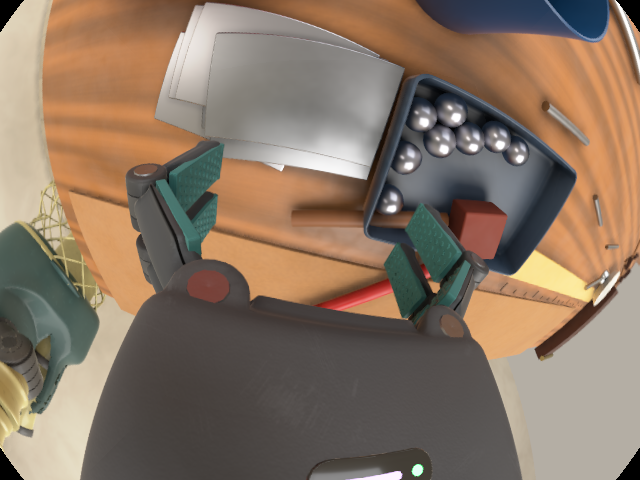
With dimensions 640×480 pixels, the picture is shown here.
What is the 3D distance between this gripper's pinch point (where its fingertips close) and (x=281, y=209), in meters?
0.088

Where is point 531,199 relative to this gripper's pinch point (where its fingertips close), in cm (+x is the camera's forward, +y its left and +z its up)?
(3.4, -22.0, 2.5)

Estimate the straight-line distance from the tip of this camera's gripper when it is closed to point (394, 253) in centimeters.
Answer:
5.7

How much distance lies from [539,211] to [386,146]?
177 mm

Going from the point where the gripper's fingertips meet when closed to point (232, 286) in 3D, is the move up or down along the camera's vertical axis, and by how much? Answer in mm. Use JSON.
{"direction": "down", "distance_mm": 25}

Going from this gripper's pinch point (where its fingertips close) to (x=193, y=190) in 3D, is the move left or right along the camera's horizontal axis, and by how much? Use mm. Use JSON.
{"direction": "left", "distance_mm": 50}

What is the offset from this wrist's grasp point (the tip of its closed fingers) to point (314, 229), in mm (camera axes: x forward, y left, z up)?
(96, 3, -6)

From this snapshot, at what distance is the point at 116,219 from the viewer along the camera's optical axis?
0.676ft

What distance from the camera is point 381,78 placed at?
0.399ft

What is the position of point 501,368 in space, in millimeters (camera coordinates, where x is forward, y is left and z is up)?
(1946, -2307, -1633)

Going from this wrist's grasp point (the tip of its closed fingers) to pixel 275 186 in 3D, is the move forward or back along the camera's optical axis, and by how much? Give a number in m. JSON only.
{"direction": "forward", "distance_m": 0.066}

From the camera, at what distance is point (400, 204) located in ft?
0.563

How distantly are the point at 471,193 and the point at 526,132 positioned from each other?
3.16 inches

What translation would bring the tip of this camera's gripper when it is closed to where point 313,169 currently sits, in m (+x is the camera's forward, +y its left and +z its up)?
(0.044, 0.002, 0.038)

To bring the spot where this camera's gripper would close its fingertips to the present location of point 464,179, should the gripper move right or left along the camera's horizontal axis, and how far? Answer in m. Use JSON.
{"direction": "right", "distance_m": 0.129}

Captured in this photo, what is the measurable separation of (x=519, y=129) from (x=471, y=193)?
0.077 metres

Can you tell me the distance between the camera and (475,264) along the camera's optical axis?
8.3cm

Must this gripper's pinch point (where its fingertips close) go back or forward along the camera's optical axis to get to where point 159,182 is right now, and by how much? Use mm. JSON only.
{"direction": "back", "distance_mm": 69}

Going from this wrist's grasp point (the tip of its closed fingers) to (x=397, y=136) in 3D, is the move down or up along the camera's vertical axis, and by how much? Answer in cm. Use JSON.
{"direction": "up", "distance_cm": 4.9}

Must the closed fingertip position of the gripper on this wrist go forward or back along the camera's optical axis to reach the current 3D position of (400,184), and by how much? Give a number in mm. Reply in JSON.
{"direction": "forward", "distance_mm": 56}
